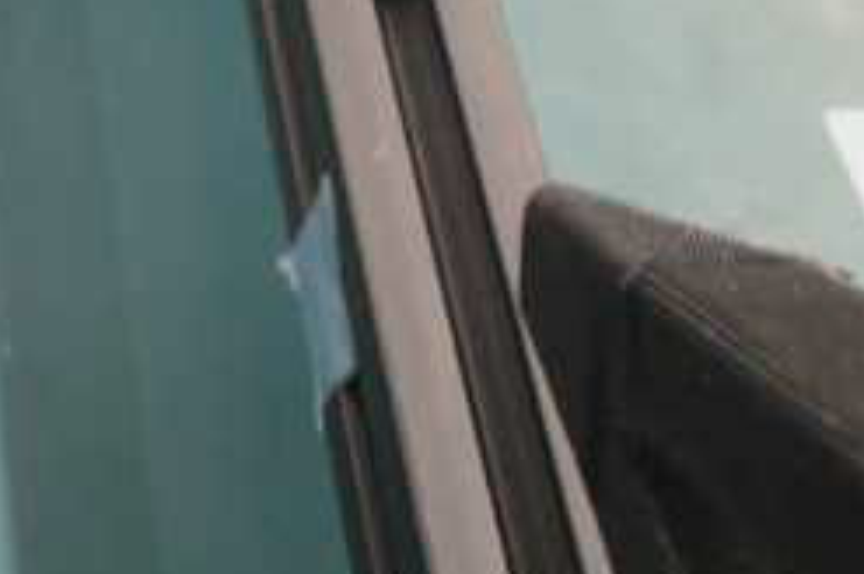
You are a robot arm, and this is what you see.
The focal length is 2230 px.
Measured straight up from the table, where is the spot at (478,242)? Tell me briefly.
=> The spot at (478,242) is 3.4 centimetres above the table.
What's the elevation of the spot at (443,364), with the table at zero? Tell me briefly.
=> Measured up from the table, the spot at (443,364) is at 3.6 centimetres.
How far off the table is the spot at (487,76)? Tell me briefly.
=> The spot at (487,76) is 3.6 centimetres above the table.
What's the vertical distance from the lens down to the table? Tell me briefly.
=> The camera is 18.9 centimetres above the table.
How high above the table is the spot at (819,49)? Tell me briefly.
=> Relative to the table, the height of the spot at (819,49) is 0.0 centimetres.
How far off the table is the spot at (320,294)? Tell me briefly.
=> Relative to the table, the height of the spot at (320,294) is 2.4 centimetres.
